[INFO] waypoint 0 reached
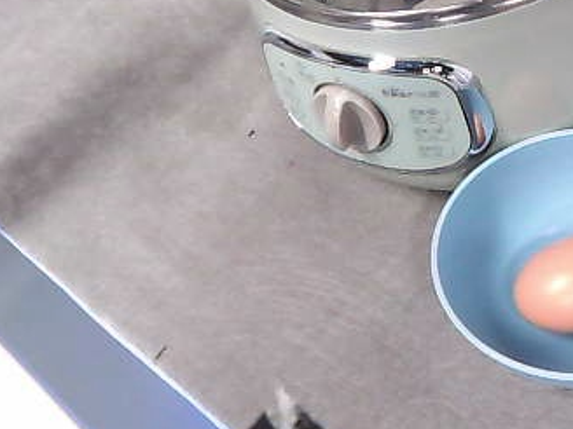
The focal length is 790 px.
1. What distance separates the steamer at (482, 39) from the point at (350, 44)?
5.5 centimetres
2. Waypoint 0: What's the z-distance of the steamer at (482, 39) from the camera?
31.9 centimetres
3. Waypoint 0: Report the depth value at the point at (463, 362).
37.7 centimetres
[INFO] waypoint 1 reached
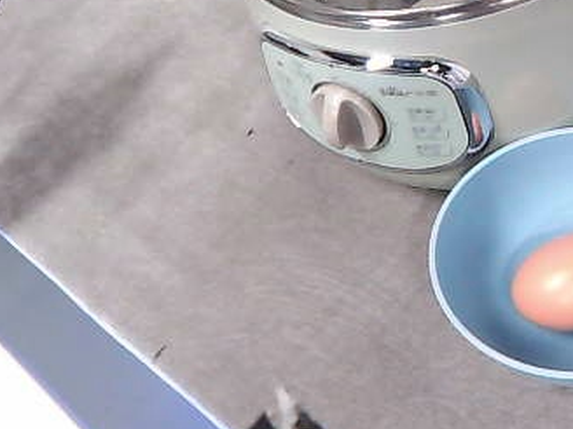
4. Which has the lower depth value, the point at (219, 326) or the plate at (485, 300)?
the plate at (485, 300)
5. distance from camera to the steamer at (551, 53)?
32.7 centimetres
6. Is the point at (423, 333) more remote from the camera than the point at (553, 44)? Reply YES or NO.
YES
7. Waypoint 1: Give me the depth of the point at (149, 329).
45.4 centimetres
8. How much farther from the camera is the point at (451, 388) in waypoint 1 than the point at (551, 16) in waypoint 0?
5.9 centimetres
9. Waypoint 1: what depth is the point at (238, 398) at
40.8 centimetres
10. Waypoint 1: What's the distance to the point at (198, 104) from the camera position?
54.5 centimetres
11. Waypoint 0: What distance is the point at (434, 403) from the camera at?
37.1 centimetres
